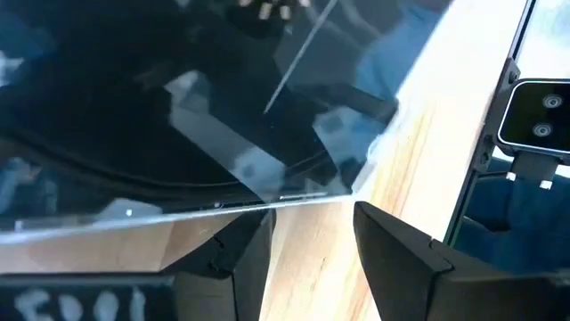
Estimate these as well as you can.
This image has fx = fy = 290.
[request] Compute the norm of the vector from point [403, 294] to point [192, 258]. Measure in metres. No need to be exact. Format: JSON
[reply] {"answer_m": 0.05}
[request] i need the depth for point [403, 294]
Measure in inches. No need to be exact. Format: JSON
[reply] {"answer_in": 3}
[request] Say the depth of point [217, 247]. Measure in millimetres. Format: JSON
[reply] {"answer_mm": 69}
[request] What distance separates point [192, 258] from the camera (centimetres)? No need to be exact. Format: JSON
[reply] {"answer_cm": 6}
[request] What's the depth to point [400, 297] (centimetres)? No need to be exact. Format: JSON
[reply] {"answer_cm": 7}
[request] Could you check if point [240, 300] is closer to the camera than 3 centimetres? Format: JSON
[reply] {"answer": false}
